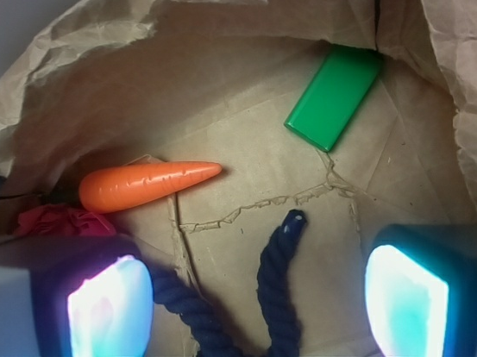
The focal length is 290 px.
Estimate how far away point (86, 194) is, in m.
0.177
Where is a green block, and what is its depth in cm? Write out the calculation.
Pixel: (333, 97)
Opposite edges: (313, 78), (358, 107)
Apparent span = √((358 − 313)² + (107 − 78)²) = 54 px
Real span ≈ 3.0 cm
Distance = focal length × real span / apparent span = 290 × 3.0 / 54 = 16.1 cm
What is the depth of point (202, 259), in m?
0.182
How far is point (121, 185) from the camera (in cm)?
17.6
